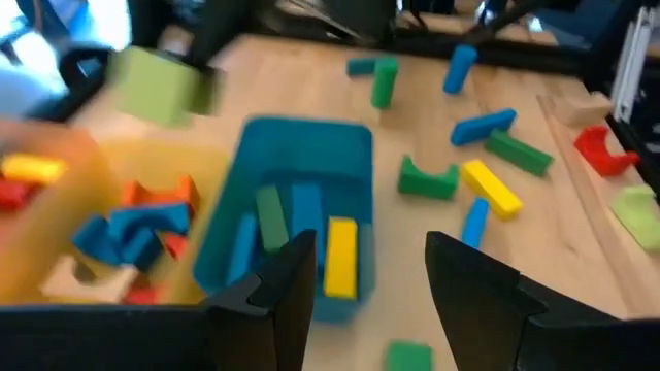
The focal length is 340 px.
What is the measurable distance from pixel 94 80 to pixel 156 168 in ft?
0.765

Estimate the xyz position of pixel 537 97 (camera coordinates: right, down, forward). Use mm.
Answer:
(311, -139, 504)

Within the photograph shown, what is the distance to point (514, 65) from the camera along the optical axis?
1.807 feet

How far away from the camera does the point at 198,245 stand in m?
0.247

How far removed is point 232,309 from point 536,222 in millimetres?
373

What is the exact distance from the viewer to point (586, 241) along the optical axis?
33.7cm

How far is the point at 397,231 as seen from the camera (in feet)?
1.092

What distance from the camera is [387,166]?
39.1 cm

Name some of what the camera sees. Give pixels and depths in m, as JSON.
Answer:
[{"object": "pale green block", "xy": [156, 87], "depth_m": 0.156}]

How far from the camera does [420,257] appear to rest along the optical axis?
31.5cm

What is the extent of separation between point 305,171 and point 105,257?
0.667 feet

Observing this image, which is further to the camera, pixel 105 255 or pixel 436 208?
pixel 436 208

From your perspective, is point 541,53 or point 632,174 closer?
point 632,174

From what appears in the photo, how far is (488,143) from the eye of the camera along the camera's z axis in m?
0.413

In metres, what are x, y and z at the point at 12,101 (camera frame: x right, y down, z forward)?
(-1.672, -0.457, 1.729)

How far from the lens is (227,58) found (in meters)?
0.526

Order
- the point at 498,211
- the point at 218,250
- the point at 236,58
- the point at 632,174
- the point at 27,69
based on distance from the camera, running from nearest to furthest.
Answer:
the point at 218,250
the point at 498,211
the point at 632,174
the point at 236,58
the point at 27,69

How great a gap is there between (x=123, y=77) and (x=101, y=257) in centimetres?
19.2
